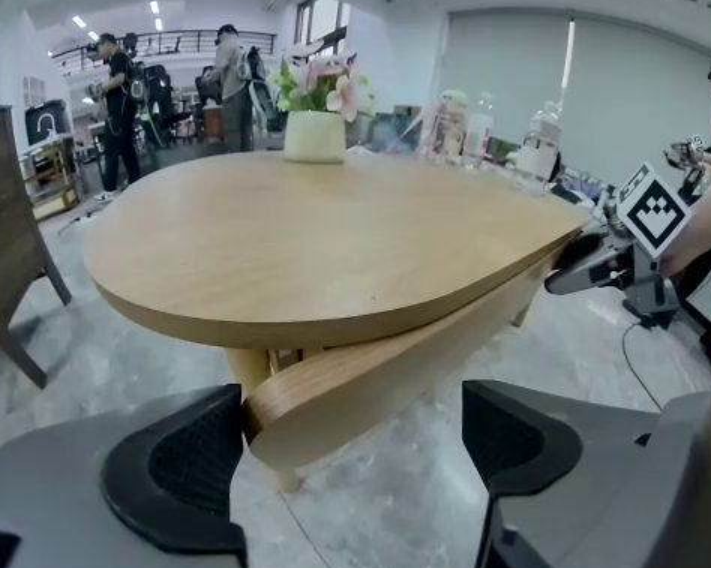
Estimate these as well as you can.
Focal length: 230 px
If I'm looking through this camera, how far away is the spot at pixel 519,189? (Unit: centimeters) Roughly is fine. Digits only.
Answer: 41
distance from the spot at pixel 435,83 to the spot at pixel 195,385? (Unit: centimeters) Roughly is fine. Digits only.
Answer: 392
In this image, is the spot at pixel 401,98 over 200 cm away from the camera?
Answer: Yes.
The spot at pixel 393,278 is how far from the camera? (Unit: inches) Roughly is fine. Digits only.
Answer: 4
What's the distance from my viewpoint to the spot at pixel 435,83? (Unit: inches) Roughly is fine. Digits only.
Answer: 95
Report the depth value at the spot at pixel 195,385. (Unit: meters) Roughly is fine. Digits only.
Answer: 0.45
